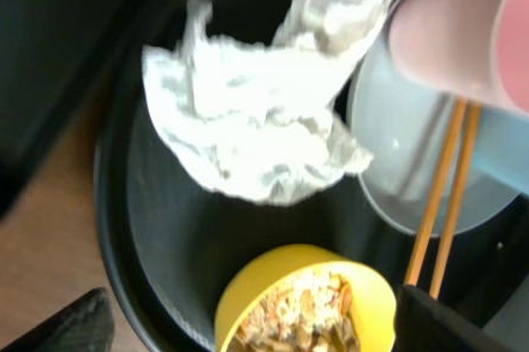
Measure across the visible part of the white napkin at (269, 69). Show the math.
True size ≈ 10.3 cm
Edges: (143, 53), (346, 80)
Size in pixels = √((346 - 143)² + (80 - 53)²) = 205 px
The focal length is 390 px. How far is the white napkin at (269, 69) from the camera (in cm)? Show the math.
Distance from the camera = focal length × true size / size in pixels = 390 × 10.3 / 205 = 19.6 cm
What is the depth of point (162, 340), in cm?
23.6
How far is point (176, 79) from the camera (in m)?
0.187
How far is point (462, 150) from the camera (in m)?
0.263
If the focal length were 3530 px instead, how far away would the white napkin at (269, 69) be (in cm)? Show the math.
Distance from the camera = focal length × true size / size in pixels = 3530 × 10.3 / 205 = 177.4 cm
